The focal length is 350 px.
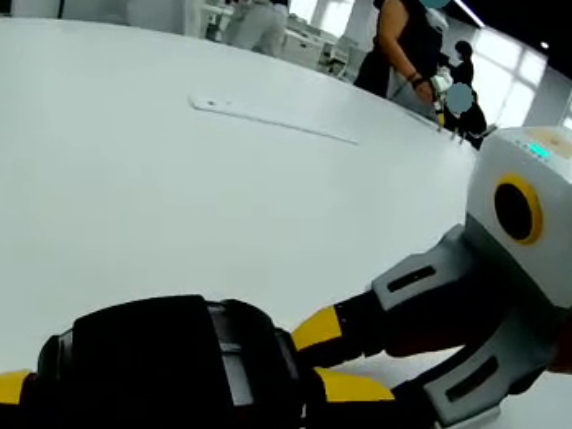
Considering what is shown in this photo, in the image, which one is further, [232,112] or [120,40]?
[120,40]

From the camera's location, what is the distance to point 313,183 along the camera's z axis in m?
0.39

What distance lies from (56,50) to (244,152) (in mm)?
422

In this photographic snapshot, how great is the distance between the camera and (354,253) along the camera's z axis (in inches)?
12.12

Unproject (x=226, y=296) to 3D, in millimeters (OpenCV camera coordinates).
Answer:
(-35, 50, 206)

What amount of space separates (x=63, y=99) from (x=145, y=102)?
10.6 cm

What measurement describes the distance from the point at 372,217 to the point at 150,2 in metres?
1.03

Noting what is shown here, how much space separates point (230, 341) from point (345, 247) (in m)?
0.24

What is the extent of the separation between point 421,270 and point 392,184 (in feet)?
1.16

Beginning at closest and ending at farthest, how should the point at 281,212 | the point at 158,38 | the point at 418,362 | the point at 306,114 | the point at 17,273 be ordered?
the point at 17,273
the point at 418,362
the point at 281,212
the point at 306,114
the point at 158,38

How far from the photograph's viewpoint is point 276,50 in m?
2.48

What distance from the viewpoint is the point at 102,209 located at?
0.22 m

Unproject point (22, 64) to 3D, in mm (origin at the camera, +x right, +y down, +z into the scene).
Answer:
(-375, -233, 370)

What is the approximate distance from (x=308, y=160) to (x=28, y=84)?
1.218 ft

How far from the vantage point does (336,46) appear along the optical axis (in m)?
4.40

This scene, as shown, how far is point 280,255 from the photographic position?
261 mm

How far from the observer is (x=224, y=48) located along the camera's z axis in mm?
927

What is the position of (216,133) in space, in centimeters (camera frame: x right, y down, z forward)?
(-7.9, -9.4, 39.1)

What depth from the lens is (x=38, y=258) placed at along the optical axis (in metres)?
0.16

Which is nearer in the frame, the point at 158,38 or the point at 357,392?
the point at 357,392

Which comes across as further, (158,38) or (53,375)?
(158,38)

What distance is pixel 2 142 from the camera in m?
0.22

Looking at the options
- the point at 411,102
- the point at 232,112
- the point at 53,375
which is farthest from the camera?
the point at 411,102
